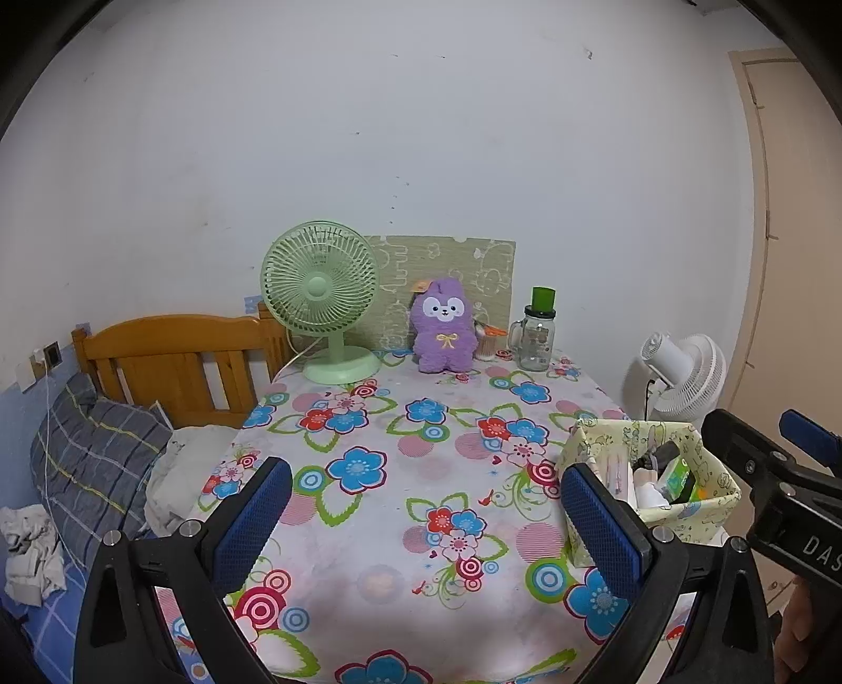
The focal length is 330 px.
Prompt: Is it the green lid or the green desk fan that's closer to the camera?
Options: the green desk fan | the green lid
Response: the green desk fan

Prompt: Before I pick it up, is the purple plush toy wider than 200 millimetres?
Options: Yes | No
Response: No

Prompt: Is it the purple plush toy or the flowered table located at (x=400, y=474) that's closer to the camera?
Options: the flowered table | the purple plush toy
Response: the flowered table

